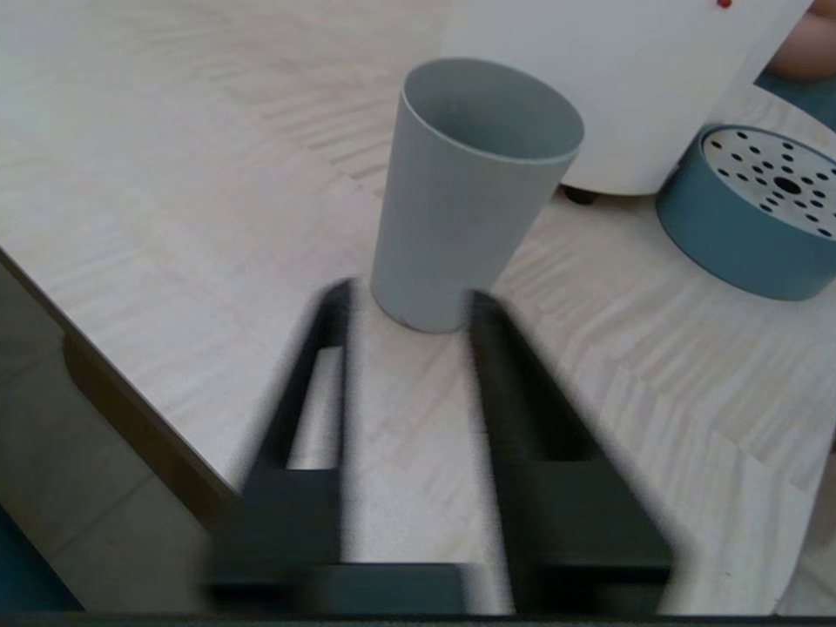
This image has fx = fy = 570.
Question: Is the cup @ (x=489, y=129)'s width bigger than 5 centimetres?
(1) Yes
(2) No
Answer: 1

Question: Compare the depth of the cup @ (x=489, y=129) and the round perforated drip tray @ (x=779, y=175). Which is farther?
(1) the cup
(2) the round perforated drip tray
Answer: 2

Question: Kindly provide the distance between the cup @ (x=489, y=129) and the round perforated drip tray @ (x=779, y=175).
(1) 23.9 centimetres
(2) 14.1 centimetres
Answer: 1

